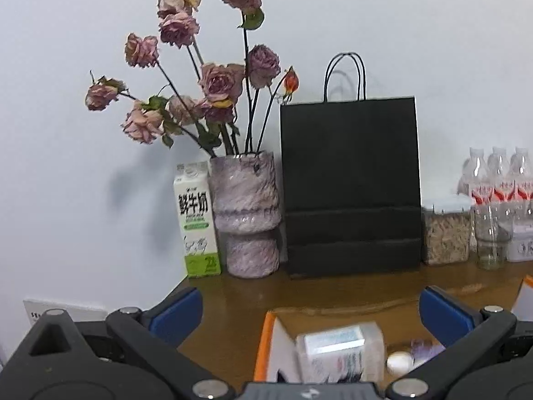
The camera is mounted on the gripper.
### In standard image coordinates, is the x value of the black paper bag at pixel x=350, y=187 greater than half the image width?
yes

### To push the black paper bag at pixel x=350, y=187 off the nearer of the photo's left and right edges, which side of it do I poke, right or left?
left

